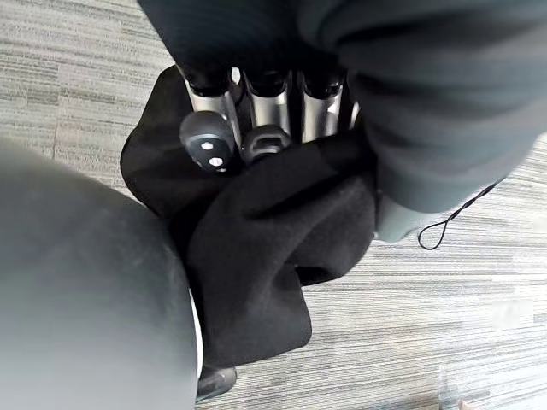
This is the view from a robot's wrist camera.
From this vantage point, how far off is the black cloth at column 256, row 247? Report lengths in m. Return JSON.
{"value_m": 0.086}
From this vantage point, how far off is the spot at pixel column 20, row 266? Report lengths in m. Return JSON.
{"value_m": 0.059}
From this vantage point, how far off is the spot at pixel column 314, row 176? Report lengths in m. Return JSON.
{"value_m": 0.085}
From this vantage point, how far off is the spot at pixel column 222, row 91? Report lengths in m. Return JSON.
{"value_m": 0.100}
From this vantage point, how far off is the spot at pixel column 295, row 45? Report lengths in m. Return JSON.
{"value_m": 0.076}
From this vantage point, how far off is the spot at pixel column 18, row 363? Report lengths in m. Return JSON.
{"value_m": 0.053}
